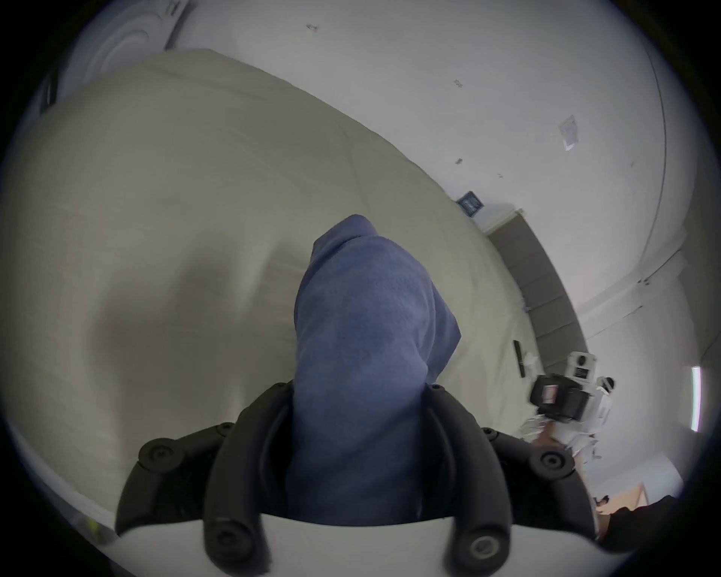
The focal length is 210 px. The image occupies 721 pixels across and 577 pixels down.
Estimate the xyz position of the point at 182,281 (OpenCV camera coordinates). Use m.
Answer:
(-0.143, -0.006, 0.132)

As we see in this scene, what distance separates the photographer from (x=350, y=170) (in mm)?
391

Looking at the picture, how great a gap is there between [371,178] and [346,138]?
0.184 m

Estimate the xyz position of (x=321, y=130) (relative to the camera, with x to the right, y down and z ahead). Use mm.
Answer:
(-96, -389, 421)

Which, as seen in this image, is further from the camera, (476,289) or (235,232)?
(476,289)

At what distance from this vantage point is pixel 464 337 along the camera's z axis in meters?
0.387

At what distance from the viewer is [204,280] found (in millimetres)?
146

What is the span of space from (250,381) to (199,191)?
7.75 inches

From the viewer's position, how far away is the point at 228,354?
0.449 feet

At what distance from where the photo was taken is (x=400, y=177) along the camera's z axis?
1.926ft

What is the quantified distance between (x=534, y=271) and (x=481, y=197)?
574mm

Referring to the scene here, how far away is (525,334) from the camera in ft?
2.630

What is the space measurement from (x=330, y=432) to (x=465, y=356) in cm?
36.4

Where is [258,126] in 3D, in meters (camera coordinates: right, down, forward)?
(-0.178, -0.284, 0.272)

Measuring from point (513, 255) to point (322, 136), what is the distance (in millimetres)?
1280

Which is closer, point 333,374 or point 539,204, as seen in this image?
point 333,374

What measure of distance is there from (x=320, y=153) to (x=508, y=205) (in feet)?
4.706

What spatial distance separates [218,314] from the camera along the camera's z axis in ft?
0.471

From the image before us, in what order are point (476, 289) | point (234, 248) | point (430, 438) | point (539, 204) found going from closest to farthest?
point (430, 438) → point (234, 248) → point (476, 289) → point (539, 204)

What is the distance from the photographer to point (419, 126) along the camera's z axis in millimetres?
806

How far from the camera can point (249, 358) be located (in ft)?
0.480

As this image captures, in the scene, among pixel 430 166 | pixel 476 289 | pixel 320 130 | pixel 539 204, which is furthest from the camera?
pixel 539 204

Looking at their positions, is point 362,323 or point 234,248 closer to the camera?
point 362,323
